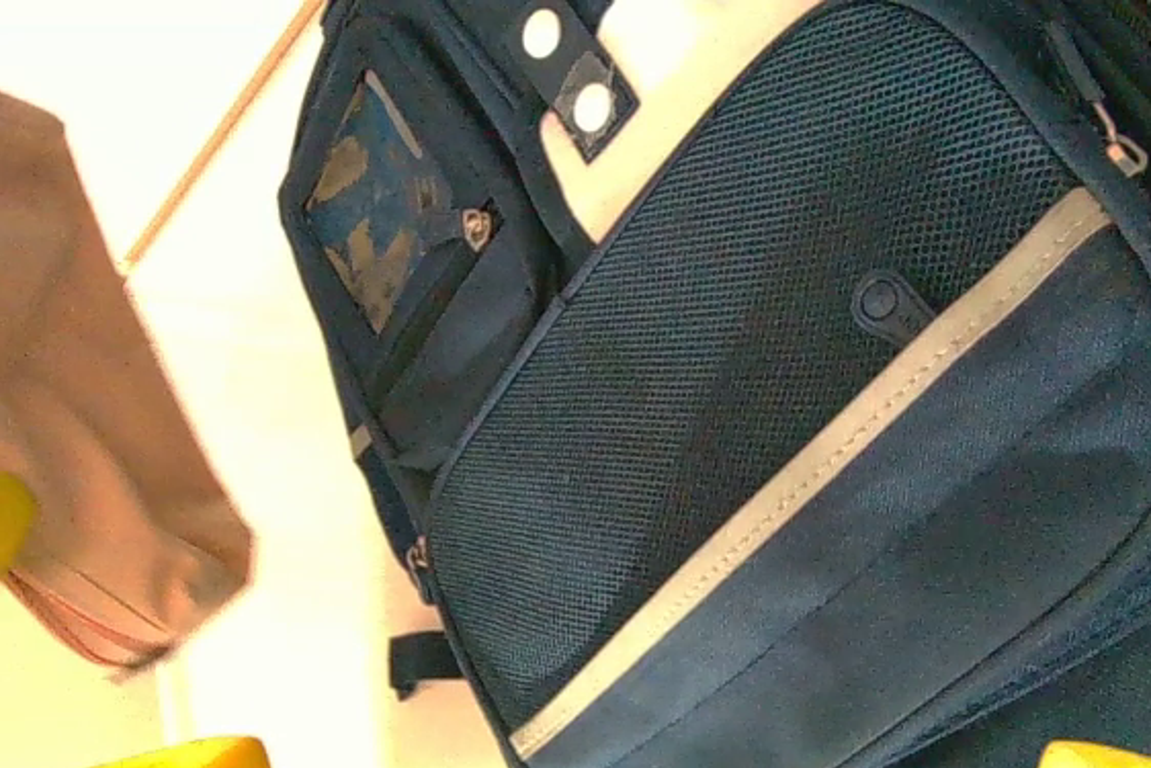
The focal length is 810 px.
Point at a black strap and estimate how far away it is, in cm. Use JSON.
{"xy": [422, 656], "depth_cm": 41.3}
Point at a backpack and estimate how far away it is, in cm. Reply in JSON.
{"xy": [818, 377], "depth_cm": 18.0}
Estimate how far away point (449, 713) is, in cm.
41.0
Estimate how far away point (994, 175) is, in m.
0.153
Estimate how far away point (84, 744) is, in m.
0.642
